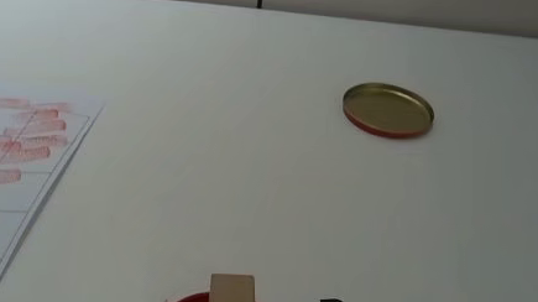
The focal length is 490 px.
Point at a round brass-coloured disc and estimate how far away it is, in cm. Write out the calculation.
Location: (387, 110)
Edges: (343, 104), (432, 117)
Size in the image = √((432 - 343)² + (117 - 104)²) = 90 px
Real size ≈ 6.3 cm
Depth = focal length · real size / size in the image = 490 · 6.3 / 90 = 34.3 cm
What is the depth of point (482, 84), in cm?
39.1
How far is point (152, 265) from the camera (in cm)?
25.2
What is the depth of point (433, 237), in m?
0.273
